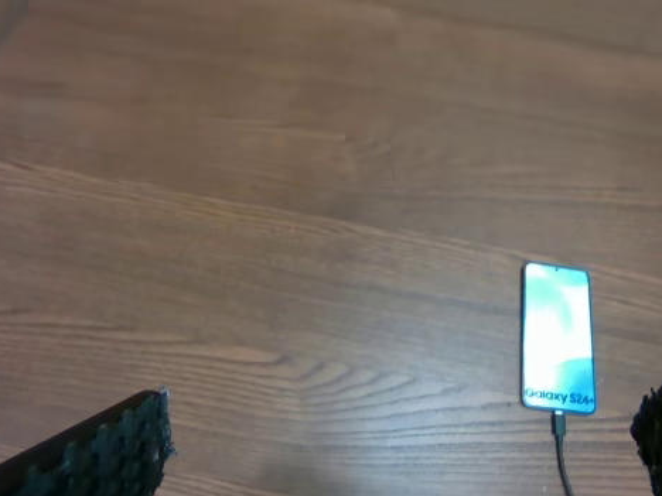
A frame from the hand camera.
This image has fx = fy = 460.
Compared with the fingertips, the phone sits off to the side by 17.4 cm to the right.
The phone is at a depth of 48.1 cm.
